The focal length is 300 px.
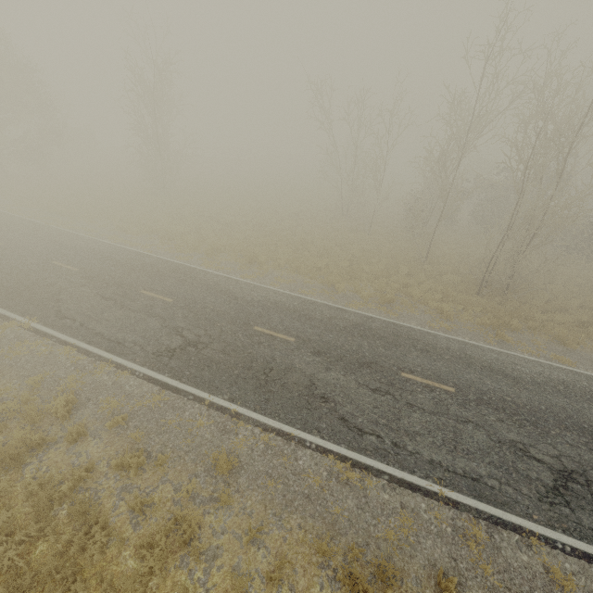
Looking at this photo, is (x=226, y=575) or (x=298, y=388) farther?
(x=298, y=388)

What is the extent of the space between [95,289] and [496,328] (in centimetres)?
1870

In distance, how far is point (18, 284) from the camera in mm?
13203

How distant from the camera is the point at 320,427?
8.45 meters

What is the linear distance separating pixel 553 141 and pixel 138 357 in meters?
19.0

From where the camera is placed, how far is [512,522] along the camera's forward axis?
22.4 feet

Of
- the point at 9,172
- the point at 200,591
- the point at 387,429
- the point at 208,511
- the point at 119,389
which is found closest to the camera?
the point at 200,591

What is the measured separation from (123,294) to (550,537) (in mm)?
15965

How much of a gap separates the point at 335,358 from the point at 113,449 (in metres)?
7.16

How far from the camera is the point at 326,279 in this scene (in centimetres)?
1636

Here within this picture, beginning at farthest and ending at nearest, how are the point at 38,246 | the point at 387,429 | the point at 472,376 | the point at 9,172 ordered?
the point at 9,172
the point at 38,246
the point at 472,376
the point at 387,429

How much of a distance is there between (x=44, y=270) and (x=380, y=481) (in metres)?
17.1

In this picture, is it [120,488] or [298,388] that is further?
[298,388]

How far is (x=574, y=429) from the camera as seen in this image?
912 centimetres

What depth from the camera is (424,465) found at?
7758mm

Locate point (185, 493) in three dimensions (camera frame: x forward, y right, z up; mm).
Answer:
(6617, -2471, -4394)

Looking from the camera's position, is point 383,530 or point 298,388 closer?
point 383,530

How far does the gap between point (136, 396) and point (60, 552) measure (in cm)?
378

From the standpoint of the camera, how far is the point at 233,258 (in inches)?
715

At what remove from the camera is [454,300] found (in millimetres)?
16578

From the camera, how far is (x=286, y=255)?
19.0 m

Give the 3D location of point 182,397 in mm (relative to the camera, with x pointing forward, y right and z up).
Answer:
(9047, -3463, -3096)
